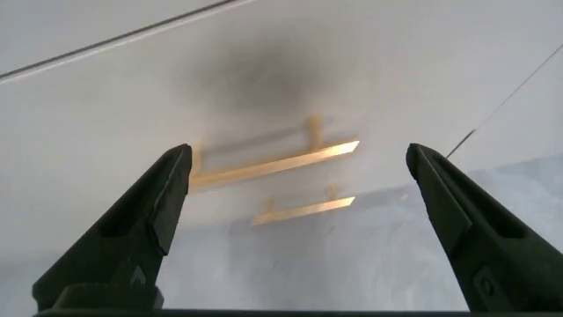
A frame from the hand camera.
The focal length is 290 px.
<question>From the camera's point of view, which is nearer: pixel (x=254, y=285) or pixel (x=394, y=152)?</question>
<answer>pixel (x=394, y=152)</answer>
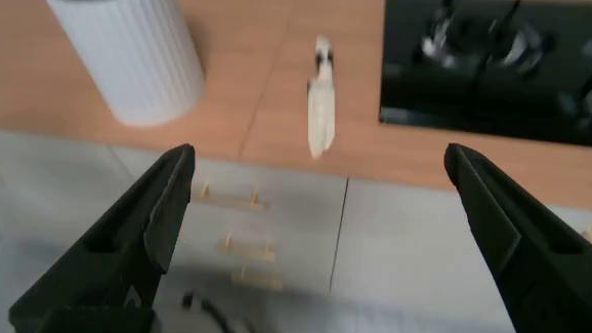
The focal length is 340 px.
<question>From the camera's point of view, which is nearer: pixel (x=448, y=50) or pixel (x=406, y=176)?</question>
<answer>pixel (x=406, y=176)</answer>
